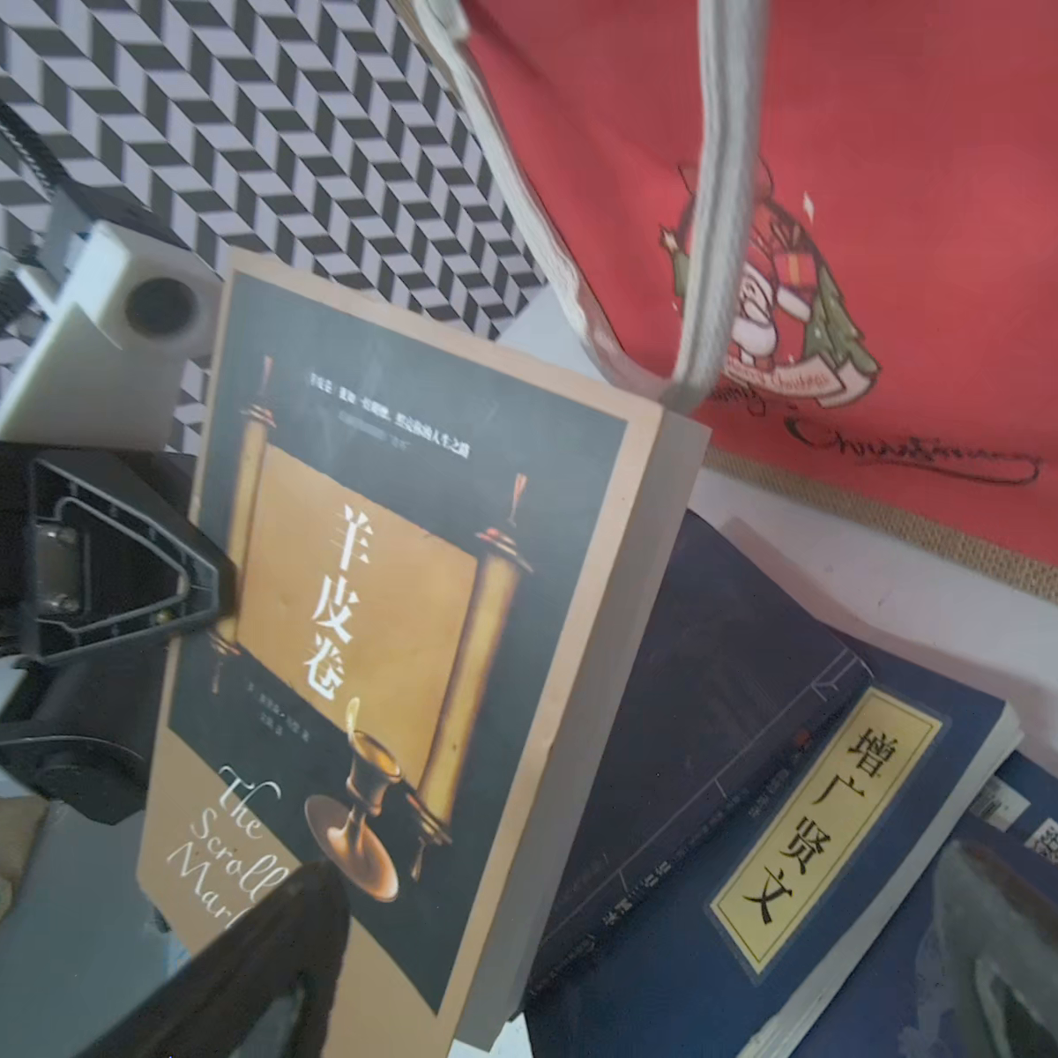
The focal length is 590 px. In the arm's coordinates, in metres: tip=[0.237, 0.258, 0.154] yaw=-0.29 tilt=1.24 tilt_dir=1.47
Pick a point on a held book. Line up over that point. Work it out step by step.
Held book: at (398, 642)
Where the gripper would land: (794, 989)
Error right in the picture ≈ -0.055 m
Error up in the picture ≈ 0.058 m
Picture right, in the arm's axes = (cos(yaw), sin(yaw)) = (cos(-0.29), sin(-0.29)) = (0.958, -0.286)
Picture up, in the arm's axes = (-sin(yaw), cos(yaw)) = (0.286, 0.958)
Move = error right × picture right + error up × picture up = -0.055 × (0.958, -0.286) + 0.058 × (0.286, 0.958) = (-0.036, 0.071) m
New position = tip + move = (0.237, 0.258) + (-0.036, 0.071) = (0.201, 0.329) m
Length of the move = √((-0.036)² + 0.071²) = 0.080 m
Already lined up (within 0.02 m)? 0.080 ≥ 0.02, so no
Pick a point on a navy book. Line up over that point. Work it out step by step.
Navy book: at (811, 826)
Where the gripper would land: (794, 989)
Error right in the picture ≈ 0.015 m
Error up in the picture ≈ 0.041 m
Picture right, in the arm's axes = (cos(yaw), sin(yaw)) = (cos(-0.29), sin(-0.29)) = (0.958, -0.286)
Picture up, in the arm's axes = (-sin(yaw), cos(yaw)) = (0.286, 0.958)
Move = error right × picture right + error up × picture up = 0.015 × (0.958, -0.286) + 0.041 × (0.286, 0.958) = (0.026, 0.035) m
New position = tip + move = (0.237, 0.258) + (0.026, 0.035) = (0.263, 0.293) m
Length of the move = √(0.026² + 0.035²) = 0.044 m
Already lined up (within 0.02 m)? 0.044 ≥ 0.02, so no
